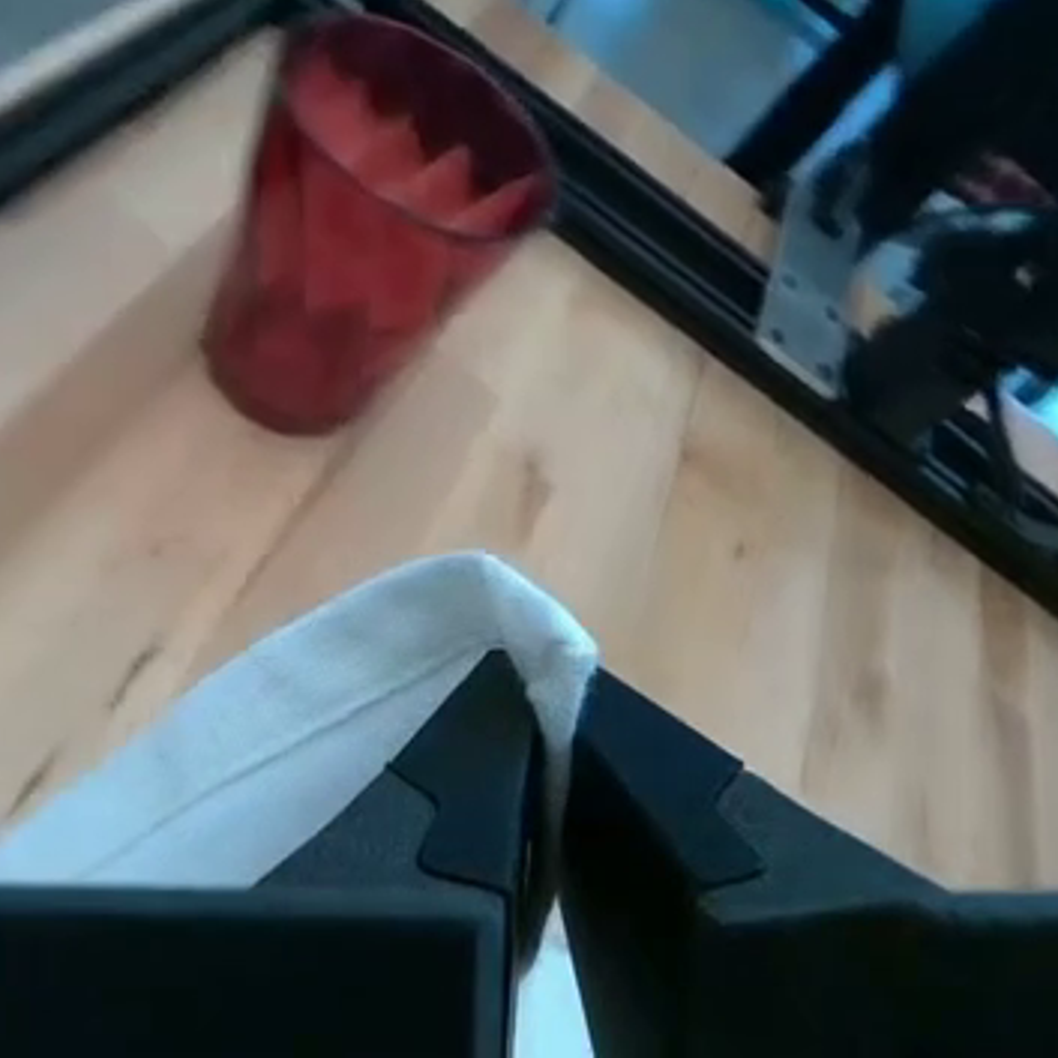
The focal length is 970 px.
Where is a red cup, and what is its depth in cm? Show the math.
Location: (400, 160)
Endpoints: (335, 427), (438, 45)
Size in the image = √((438 - 335)² + (427 - 45)²) = 396 px
Real size ≈ 12.6 cm
Depth = focal length · real size / size in the image = 970 · 12.6 / 396 = 30.9 cm
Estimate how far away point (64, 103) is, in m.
0.35
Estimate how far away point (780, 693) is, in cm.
39.1
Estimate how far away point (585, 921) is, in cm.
8.5
